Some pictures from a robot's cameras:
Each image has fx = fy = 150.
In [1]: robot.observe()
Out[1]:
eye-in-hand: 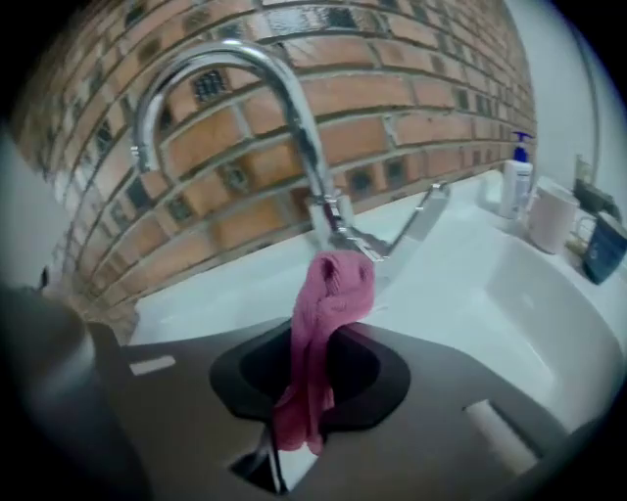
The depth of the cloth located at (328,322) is 79 mm.
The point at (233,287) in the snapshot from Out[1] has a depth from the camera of 218 mm.
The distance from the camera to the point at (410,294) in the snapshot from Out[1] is 160 mm.
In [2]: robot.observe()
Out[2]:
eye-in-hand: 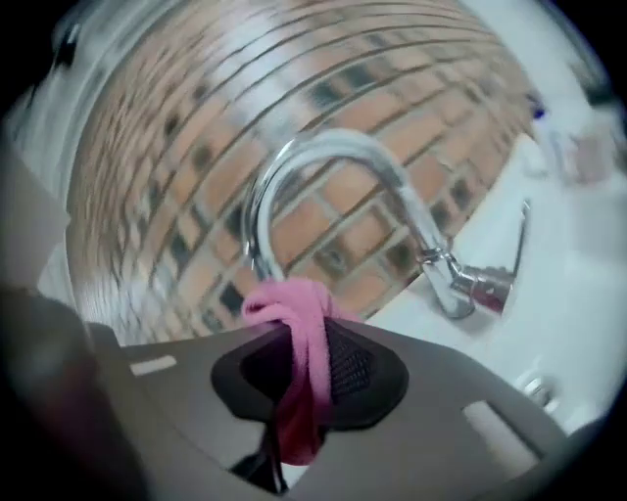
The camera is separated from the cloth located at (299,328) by 94 mm.
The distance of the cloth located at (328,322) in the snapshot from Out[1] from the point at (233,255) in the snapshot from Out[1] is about 194 mm.
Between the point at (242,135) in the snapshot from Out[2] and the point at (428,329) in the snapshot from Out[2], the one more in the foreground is the point at (428,329) in the snapshot from Out[2].
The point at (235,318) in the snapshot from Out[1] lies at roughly 193 mm from the camera.
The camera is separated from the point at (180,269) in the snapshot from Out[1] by 207 mm.
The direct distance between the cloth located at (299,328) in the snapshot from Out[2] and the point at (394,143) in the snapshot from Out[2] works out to 251 mm.
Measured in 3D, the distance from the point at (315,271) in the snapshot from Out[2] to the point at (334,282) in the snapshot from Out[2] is 29 mm.
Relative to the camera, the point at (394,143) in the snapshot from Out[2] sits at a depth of 170 mm.
